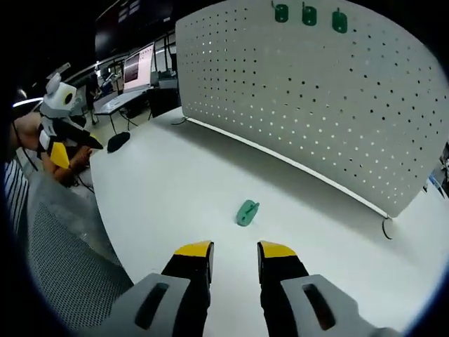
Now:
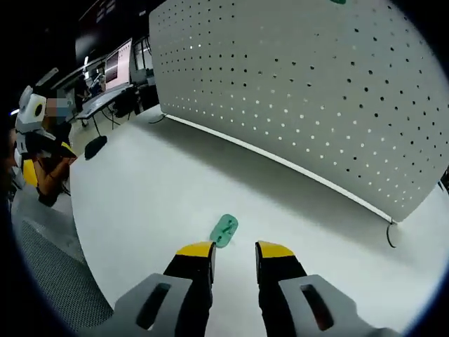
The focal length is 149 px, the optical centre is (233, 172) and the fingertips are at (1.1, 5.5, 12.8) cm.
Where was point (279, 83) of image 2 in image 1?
[290, 97]
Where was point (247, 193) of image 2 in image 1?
[263, 186]
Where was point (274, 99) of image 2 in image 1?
[286, 110]
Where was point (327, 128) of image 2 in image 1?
[328, 135]
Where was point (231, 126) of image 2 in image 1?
[249, 131]
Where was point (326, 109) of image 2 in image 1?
[327, 119]
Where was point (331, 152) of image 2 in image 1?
[331, 155]
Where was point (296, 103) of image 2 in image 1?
[303, 114]
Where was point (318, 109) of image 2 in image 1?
[320, 119]
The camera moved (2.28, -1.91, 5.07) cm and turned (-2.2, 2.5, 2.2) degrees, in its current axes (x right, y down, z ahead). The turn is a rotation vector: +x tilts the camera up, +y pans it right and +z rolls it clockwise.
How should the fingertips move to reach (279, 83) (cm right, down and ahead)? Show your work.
In image 1: (290, 97)
Lens distortion: too large to triangulate
Depth by eye: about 18.0 cm
Right of the camera: about 6.7 cm
Down from the camera: about -12.9 cm
Offset = (right, down, depth) - fingertips = (6.7, -12.9, 18.0) - (1.1, 5.5, 12.8) = (5.6, -18.4, 5.2) cm
Is that point where the fingertips would close? no
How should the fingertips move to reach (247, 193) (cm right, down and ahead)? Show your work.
In image 1: (263, 186)
Lens distortion: small
With the camera's turn undone = (263, 186) rotated by (2.2, -2.5, -2.2) degrees = (257, 179)
Shift in y = 179 - 193 = -14 px
Pixels from centre = 179 - 172 = 7 px
Depth = (focal length * move down - pixels from centre * move ahead) / shift = (149 * (-1.91) - 7 * 5.07) / (-14) = (-284.59 - 35.49) / (-14) = -320.08 / (-14) = 22.9 cm
Right of the camera = (x - centre x) * depth / focal length = (247 - 233) * 22.9 / 149 = 2.2 cm
Down from the camera = (y - centre y) * depth / focal length = (193 - 172) * 22.9 / 149 = 3.2 cm
Offset = (right, down, depth) - fingertips = (2.2, 3.2, 22.9) - (1.1, 5.5, 12.8) = (1.1, -2.3, 10.1) cm
Is that point where the fingertips would close? no
